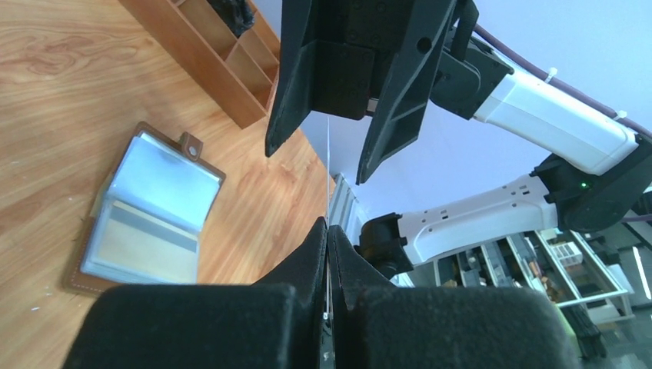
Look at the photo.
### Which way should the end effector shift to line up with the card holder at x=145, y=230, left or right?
Left.

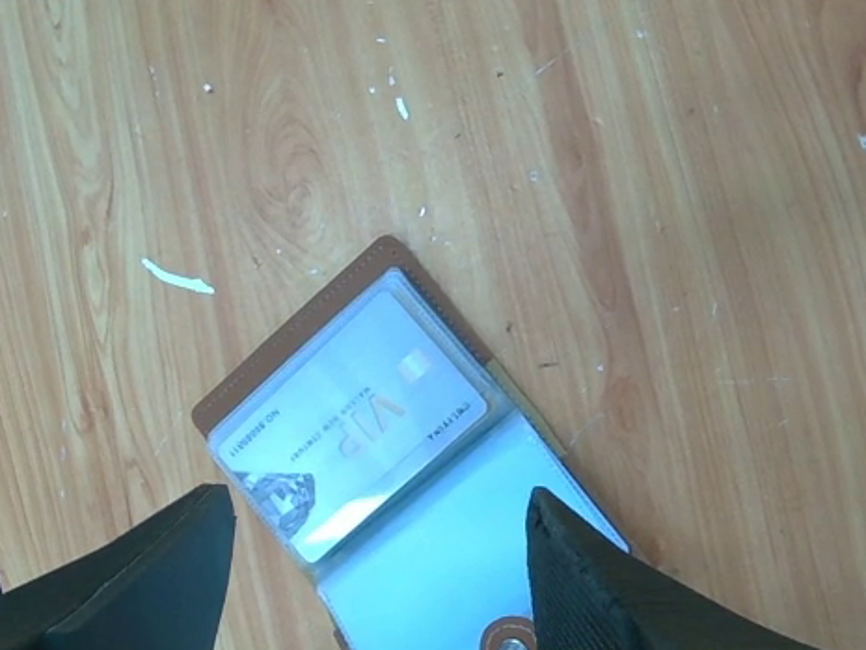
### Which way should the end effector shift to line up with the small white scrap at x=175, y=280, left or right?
Left.

